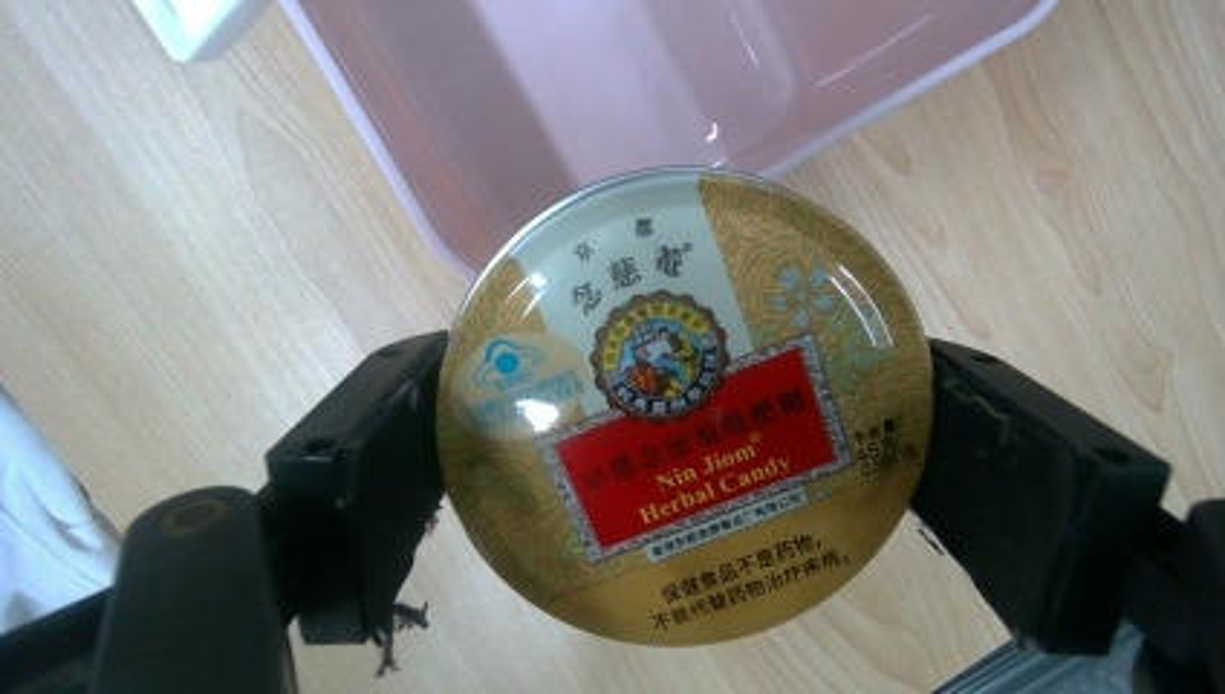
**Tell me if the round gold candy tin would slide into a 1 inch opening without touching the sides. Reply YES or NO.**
NO

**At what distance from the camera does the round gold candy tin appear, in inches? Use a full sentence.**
The range from the camera to the round gold candy tin is 3.1 inches.

